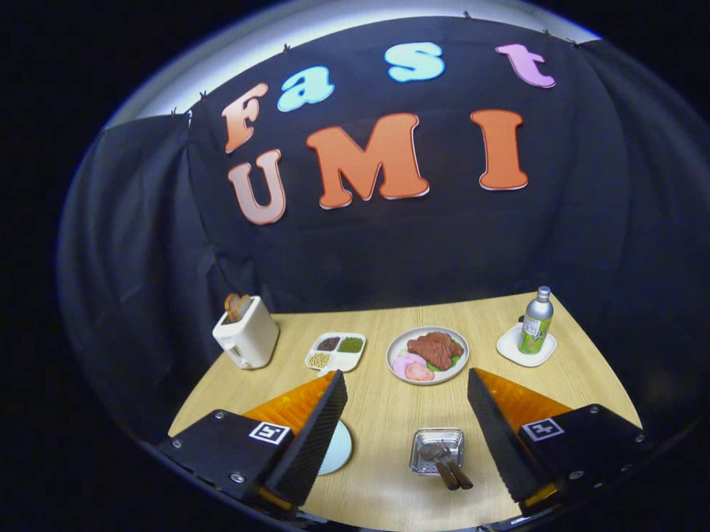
Input: Along the viewing direction, how far away is the pale plate at column 338, row 448?
Output: around 329mm
Input: The spot at pixel column 248, row 203 further away than the food plate at column 427, row 354? (Y/N)
Output: Y
Input: Check whether the spot at pixel column 389, row 384 lies at a greater depth than the bottle at column 535, row 322. (Y/N)
Output: Y
Input: Which one is less deep in the scene, the toaster at column 247, row 333 or the spot at pixel column 246, row 174?
Output: the toaster at column 247, row 333
Input: From the pale plate at column 338, row 448, how far is the light wood-grain table at column 386, row 414?
Output: around 134mm
Input: How much greater is the camera distance to the divided tray at column 336, row 351 than to the light wood-grain table at column 386, row 414?
Output: around 216mm
